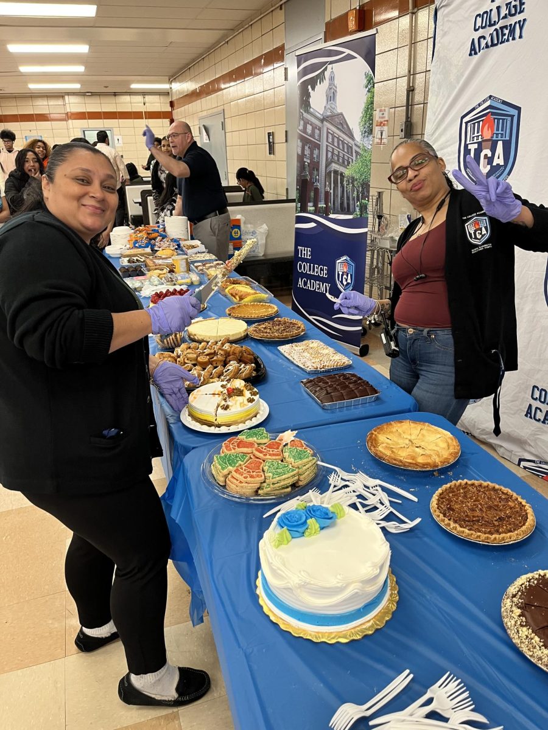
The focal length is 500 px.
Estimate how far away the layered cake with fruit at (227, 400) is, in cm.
166.1
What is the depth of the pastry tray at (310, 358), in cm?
201.8
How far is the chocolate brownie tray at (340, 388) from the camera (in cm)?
177.1
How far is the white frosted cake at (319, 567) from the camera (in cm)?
93.3
